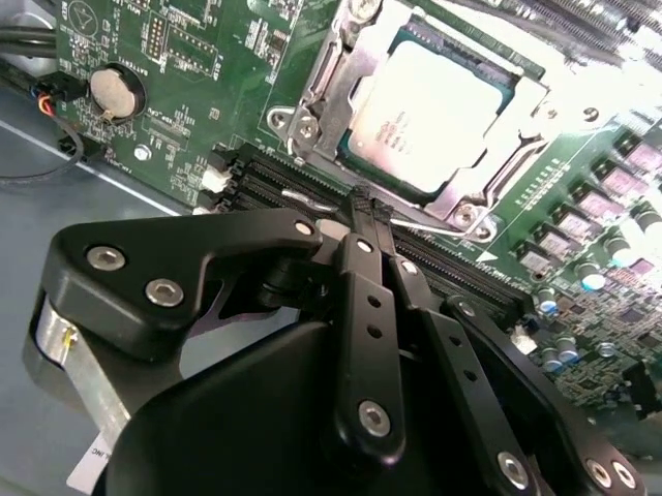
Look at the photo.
Q: Estimate the distance that separates the spot at pixel (29, 104) and the cpu cover at (324, 64). (in meters) Round it.
A: 0.16
Q: Give me the range from the camera to the spot at pixel (622, 65). (in meters) Round it.
A: 0.12
Q: Depth estimate for the spot at pixel (600, 195), please. (in meters) Round it.
A: 0.14
Q: Which of these is closer to the viewer: the cpu cover at (324, 64) or the spot at pixel (476, 363)?
A: spot at pixel (476, 363)
Q: Between the spot at pixel (540, 401) and the spot at pixel (78, 87), what's closest to the camera?
A: spot at pixel (540, 401)
Q: Work out how far the spot at pixel (600, 195) is from the spot at pixel (78, 87). (in meters) Round it.
A: 0.21
